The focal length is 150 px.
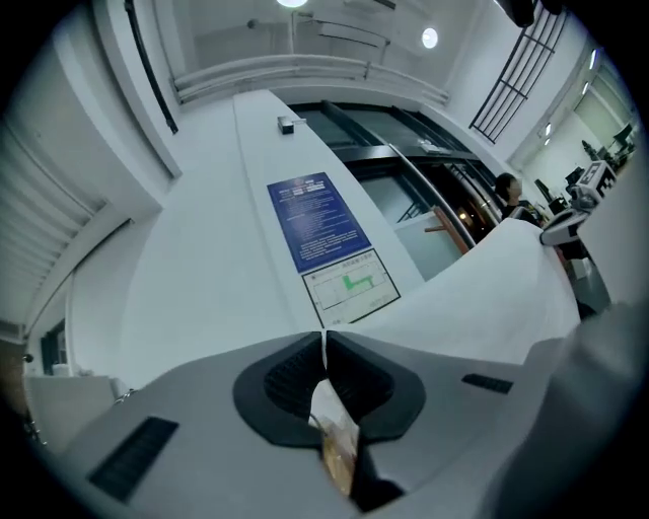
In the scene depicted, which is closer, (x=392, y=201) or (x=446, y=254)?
(x=446, y=254)

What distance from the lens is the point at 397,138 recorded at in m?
1.96

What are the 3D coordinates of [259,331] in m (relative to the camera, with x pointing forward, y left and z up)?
(0.440, 0.200, -0.241)

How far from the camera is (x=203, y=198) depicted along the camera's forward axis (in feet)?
2.09

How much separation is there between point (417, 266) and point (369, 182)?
90.5cm

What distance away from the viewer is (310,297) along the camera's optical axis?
49.3cm

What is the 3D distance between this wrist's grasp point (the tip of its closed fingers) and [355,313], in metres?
0.41

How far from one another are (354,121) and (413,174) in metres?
1.18

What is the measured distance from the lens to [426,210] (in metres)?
1.30

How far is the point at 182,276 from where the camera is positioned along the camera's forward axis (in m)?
0.49

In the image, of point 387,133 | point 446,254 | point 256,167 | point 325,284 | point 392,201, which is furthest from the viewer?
point 387,133

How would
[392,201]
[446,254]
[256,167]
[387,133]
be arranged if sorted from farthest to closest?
1. [387,133]
2. [392,201]
3. [446,254]
4. [256,167]

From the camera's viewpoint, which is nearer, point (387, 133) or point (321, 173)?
point (321, 173)

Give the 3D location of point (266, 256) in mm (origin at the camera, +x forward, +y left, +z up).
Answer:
(539, 203, -2)

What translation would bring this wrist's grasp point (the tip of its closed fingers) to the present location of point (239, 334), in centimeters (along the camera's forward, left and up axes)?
(32.2, 27.4, -19.9)

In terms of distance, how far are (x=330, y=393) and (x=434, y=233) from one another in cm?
137.4

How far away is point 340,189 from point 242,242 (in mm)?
497

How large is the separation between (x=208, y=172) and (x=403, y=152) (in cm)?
182.2

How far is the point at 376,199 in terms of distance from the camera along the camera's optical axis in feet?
4.30

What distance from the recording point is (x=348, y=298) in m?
0.50

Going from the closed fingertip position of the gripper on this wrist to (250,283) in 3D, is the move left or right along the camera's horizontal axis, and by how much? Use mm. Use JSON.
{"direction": "left", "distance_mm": 254}

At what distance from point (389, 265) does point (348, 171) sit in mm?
545

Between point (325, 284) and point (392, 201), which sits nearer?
point (325, 284)

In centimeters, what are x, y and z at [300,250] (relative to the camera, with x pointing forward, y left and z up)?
(55.4, 7.8, 2.0)

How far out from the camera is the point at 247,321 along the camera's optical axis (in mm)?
450

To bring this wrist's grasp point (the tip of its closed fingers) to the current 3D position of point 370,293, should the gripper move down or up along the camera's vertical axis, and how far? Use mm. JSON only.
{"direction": "down", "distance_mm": 76}

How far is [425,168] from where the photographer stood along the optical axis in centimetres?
154.5
